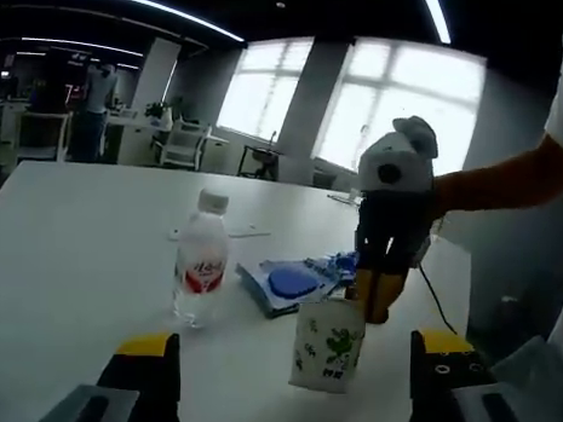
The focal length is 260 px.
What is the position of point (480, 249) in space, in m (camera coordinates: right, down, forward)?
(1.827, 0.336, 1.807)

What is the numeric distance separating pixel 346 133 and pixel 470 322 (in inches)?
99.01

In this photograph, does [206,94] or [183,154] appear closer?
[183,154]

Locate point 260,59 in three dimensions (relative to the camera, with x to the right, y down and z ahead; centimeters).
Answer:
(-39.3, -267.8, 393.3)

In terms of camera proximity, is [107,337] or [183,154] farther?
[183,154]

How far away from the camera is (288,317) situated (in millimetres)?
375

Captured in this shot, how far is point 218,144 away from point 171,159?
82.3cm

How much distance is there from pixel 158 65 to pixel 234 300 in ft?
20.237

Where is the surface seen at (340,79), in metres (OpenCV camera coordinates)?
(0.737, -1.704, 2.898)

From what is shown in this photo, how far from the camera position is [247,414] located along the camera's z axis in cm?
19.3

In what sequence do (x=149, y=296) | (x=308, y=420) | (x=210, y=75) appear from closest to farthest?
1. (x=308, y=420)
2. (x=149, y=296)
3. (x=210, y=75)

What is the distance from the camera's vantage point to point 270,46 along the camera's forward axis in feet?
12.452

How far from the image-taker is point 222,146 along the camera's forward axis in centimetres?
349.9

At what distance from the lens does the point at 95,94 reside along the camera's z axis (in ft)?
6.002

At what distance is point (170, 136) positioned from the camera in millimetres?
2752

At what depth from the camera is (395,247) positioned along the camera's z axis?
0.747ft

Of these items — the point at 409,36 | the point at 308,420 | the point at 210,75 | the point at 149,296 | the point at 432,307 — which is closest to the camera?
the point at 308,420

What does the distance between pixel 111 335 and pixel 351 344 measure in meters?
0.261

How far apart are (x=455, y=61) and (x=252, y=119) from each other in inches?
122.75

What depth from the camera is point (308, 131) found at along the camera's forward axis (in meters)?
3.188

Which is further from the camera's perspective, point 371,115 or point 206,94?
point 206,94

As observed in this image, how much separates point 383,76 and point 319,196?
2.042 metres

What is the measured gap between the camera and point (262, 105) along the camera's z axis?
151.52 inches
